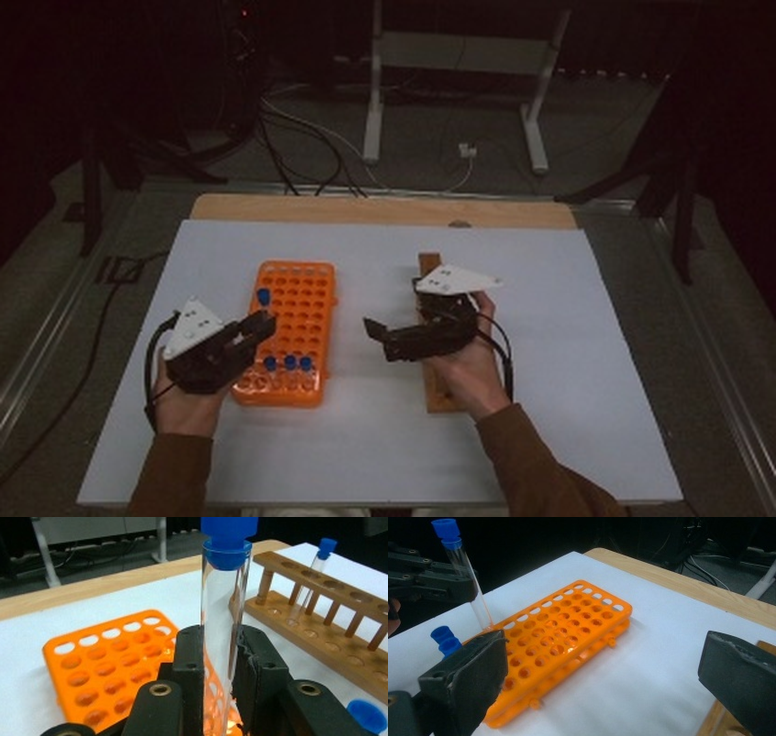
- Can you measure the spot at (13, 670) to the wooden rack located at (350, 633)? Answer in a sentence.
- The real-world distance between the spot at (13, 670) and the wooden rack located at (350, 633) is approximately 0.397m.
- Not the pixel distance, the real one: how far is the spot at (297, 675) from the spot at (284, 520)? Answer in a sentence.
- The distance of the spot at (297, 675) from the spot at (284, 520) is about 1.246m.
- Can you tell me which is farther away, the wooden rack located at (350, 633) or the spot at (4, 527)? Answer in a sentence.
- Given the wooden rack located at (350, 633) and the spot at (4, 527), the farther one from the lens is the spot at (4, 527).
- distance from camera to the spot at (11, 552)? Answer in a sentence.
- The estimated depth of the spot at (11, 552) from the camera is 1.854m.
